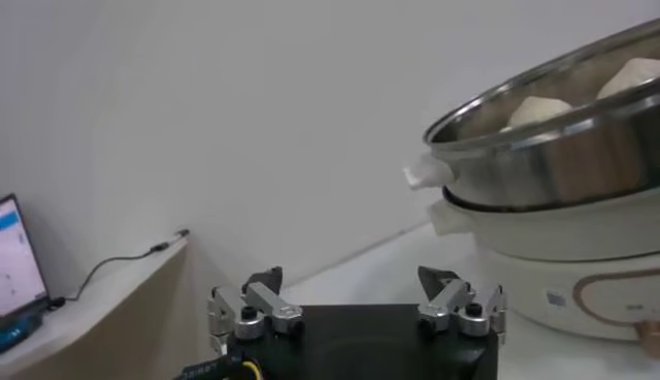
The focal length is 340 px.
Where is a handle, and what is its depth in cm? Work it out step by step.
Pixel: (429, 173)
Edge pixels: (408, 181), (447, 164)
Apparent size = sqrt((447 - 408)^2 + (181 - 164)^2) = 43 px
Real size ≈ 4.5 cm
Depth = focal length * real size / apparent size = 340 * 4.5 / 43 = 35.6 cm
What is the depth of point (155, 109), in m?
0.684
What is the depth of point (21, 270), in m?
0.712
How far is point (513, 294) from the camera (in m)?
0.359
